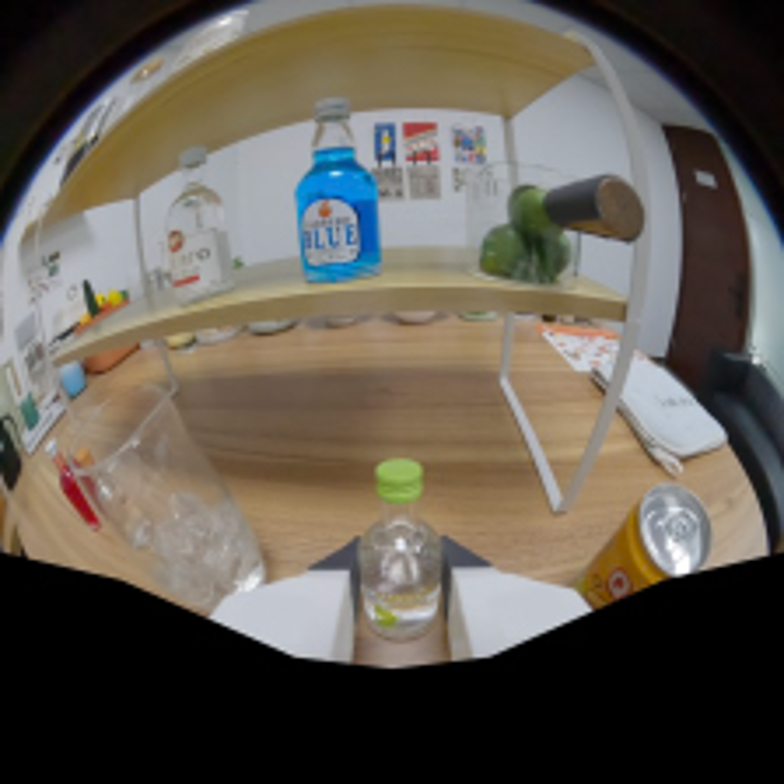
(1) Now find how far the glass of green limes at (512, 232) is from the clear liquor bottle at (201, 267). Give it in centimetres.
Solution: Around 15.3 centimetres, point to point.
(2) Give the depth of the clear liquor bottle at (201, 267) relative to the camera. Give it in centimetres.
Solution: I'd estimate 12.9 centimetres.
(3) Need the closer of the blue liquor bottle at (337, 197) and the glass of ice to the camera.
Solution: Looks like the glass of ice.
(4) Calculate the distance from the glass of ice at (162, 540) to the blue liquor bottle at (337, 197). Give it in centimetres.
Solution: 15.9 centimetres
